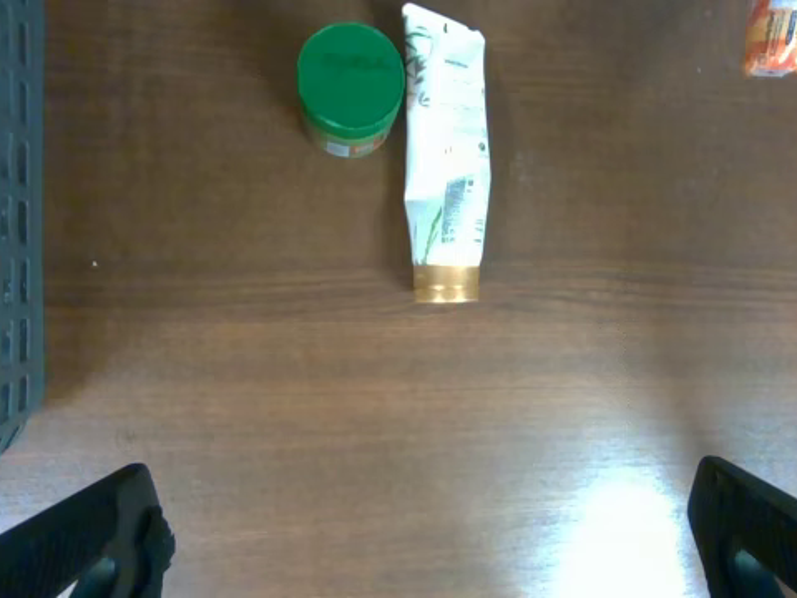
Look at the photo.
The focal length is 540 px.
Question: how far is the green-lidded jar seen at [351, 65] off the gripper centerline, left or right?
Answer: left: 4.7 cm

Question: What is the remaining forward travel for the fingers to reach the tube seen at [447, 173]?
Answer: 31.5 cm

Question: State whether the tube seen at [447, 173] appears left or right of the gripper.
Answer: right

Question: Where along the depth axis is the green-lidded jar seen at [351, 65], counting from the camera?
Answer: 32.8 cm

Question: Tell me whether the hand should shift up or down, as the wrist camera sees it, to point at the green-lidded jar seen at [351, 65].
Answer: up

